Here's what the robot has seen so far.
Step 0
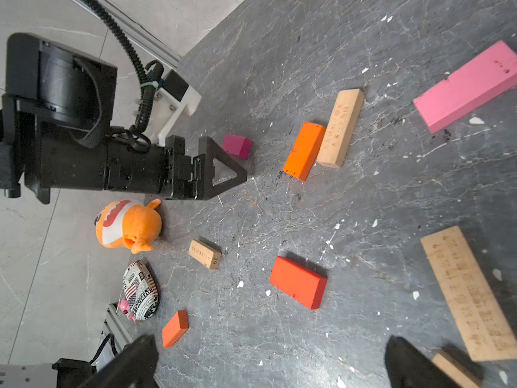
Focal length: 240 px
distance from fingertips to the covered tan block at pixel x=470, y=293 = 137 millimetres
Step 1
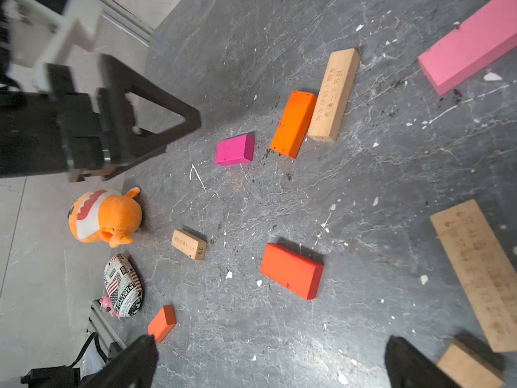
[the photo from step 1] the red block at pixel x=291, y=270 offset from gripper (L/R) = 15 millimetres to the right
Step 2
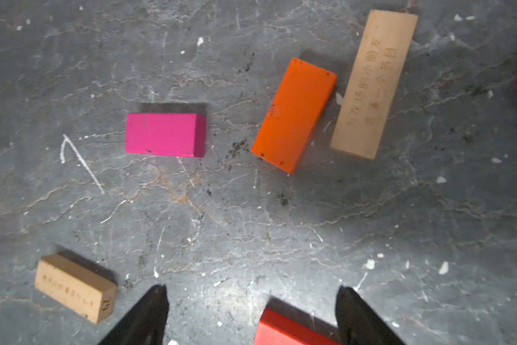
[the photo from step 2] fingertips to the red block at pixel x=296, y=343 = 24 millimetres to the right, 68 millimetres down, 21 millimetres forward
